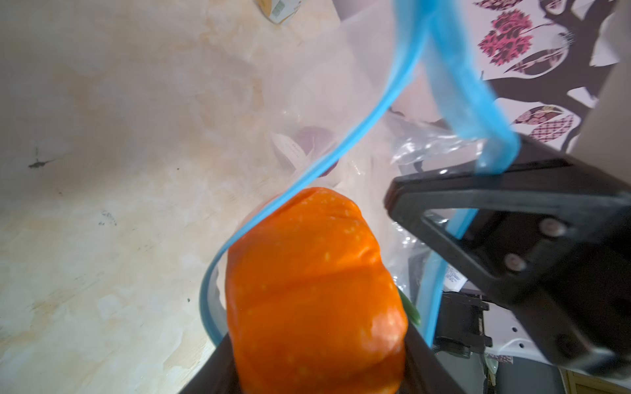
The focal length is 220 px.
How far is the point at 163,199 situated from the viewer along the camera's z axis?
0.223m

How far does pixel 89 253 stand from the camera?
18.1 cm

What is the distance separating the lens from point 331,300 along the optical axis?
0.209 ft

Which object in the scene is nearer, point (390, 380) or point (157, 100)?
point (390, 380)

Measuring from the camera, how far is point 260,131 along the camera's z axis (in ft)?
1.045

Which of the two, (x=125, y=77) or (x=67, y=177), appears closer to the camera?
(x=67, y=177)

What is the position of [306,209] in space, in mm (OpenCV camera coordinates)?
(-5, 8, 84)

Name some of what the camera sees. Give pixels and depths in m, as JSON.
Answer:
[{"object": "pumpkin", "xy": [315, 290], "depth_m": 0.066}]

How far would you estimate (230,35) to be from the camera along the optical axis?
31.5 cm

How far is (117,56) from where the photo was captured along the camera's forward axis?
0.721 feet

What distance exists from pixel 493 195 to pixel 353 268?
6.6cm

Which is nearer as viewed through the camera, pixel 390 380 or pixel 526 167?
pixel 390 380

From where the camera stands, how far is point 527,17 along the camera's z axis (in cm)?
40.9

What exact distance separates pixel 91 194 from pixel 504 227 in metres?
0.298

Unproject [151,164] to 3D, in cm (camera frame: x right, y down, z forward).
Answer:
(-16.9, -2.1, 22.1)

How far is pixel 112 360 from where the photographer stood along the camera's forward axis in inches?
7.03

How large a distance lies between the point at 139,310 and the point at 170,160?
135mm

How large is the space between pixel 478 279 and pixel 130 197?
276mm
